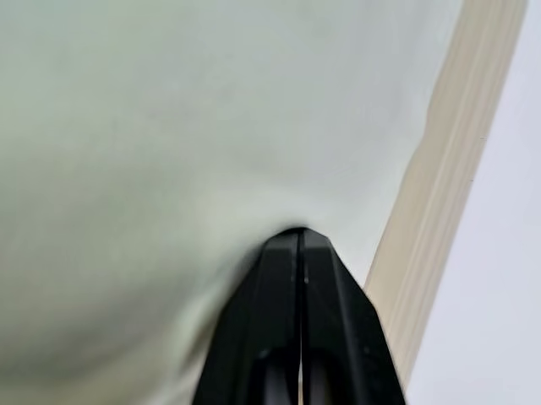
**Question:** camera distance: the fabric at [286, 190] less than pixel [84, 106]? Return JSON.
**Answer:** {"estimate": false}

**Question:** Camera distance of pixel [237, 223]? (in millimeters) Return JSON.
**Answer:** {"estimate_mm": 72}

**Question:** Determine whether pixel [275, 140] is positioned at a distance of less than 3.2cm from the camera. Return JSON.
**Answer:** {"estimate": false}

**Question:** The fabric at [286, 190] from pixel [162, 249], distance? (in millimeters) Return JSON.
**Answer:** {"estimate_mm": 40}

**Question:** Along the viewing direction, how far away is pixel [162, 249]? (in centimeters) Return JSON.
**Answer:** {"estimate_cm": 6.0}

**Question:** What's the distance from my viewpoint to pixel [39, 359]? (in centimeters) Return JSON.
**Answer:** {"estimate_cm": 5.4}

